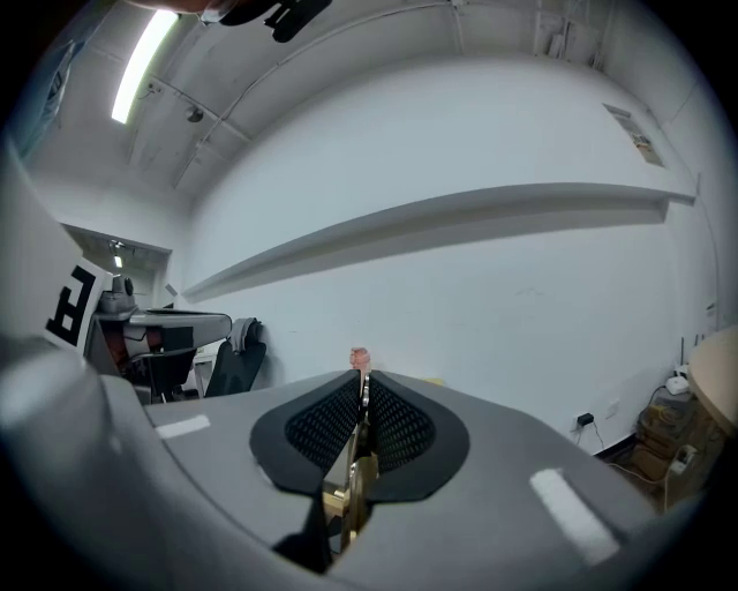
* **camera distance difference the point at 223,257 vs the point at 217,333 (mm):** 1093
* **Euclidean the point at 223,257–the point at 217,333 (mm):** 1602
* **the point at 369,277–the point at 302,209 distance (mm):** 552
